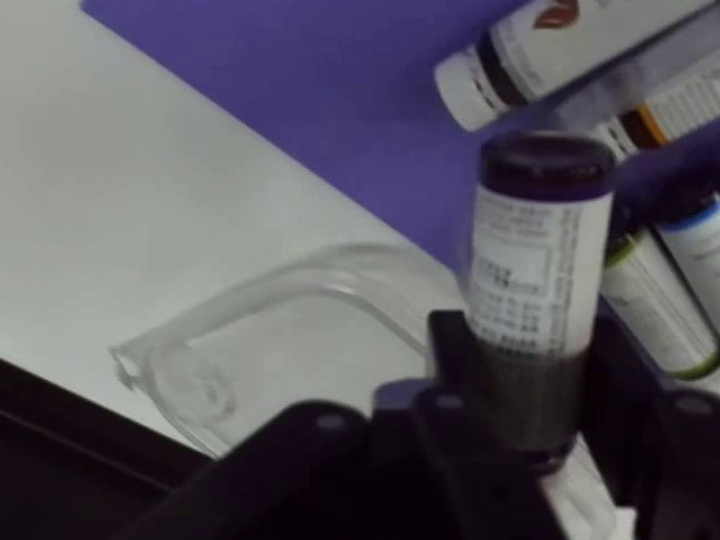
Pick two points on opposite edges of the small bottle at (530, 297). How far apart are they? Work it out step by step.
Physical size ~ 2.5 cm
Endpoints: (465, 289), (598, 306)
Apparent size = sqrt((598 - 465)**2 + (306 - 289)**2) = 134 px
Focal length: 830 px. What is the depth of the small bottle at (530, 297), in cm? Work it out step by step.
Depth = focal length * physical size / apparent size = 830 * 2.5 / 134 = 15.5 cm
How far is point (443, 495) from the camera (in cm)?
9.8
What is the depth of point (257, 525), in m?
0.098
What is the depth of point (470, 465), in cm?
10.4
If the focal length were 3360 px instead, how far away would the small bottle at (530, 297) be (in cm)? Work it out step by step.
Depth = focal length * physical size / apparent size = 3360 * 2.5 / 134 = 62.7 cm
